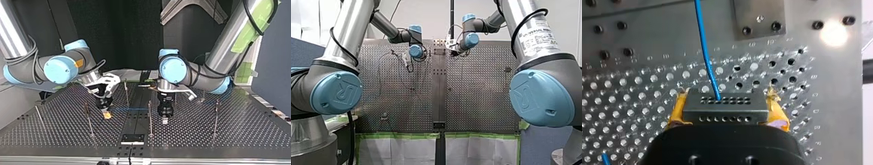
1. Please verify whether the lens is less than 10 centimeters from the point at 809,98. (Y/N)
N
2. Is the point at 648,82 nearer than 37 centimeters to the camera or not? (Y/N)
Y
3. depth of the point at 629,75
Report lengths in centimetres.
27.3
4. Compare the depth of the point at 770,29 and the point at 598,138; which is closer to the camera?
point at 770,29
